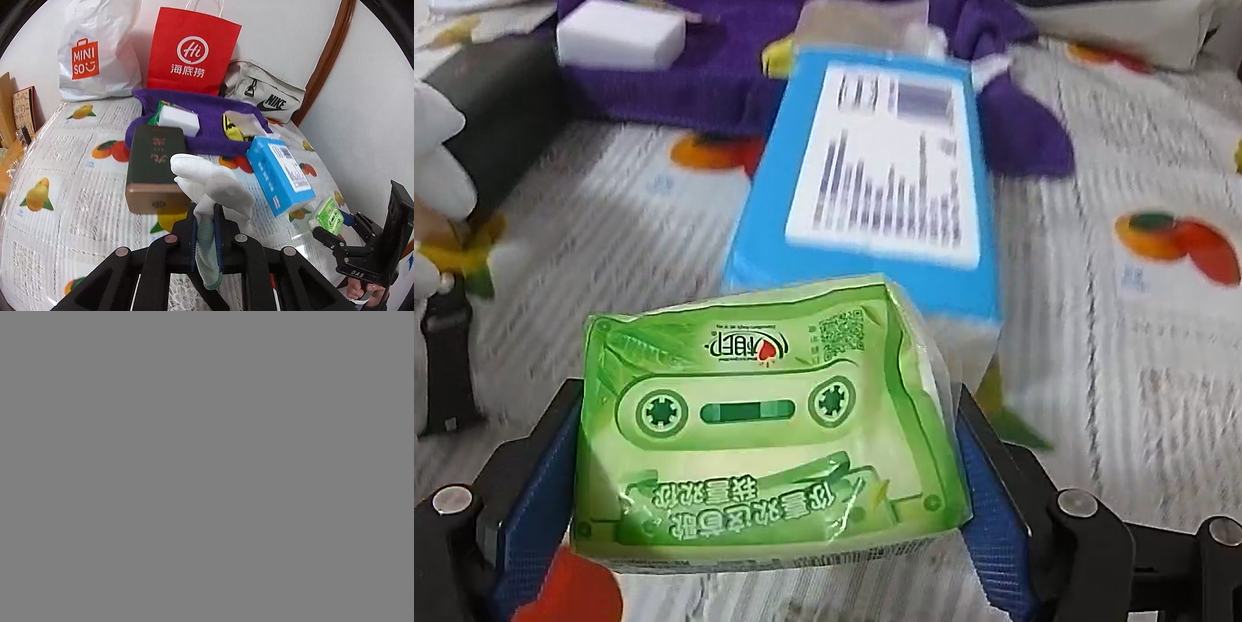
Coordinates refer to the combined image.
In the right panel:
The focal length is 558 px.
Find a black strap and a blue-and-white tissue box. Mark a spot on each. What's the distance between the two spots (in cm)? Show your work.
Black strap: pixel (447, 364), depth: about 21.2 cm
Blue-and-white tissue box: pixel (882, 182), depth: about 19.3 cm
Offset across the image: about 19.5 cm
Depth offset = 21.2 - 19.3 = 1.9 cm
Distance = sqrt(offset across the image^2 + depth offset^2) = sqrt(19.5^2 + 1.9^2) = 19.6 cm
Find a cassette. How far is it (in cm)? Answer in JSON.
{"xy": [768, 427], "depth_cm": 9.8}
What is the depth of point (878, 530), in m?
0.086
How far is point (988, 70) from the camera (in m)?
0.285
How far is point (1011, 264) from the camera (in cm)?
24.1
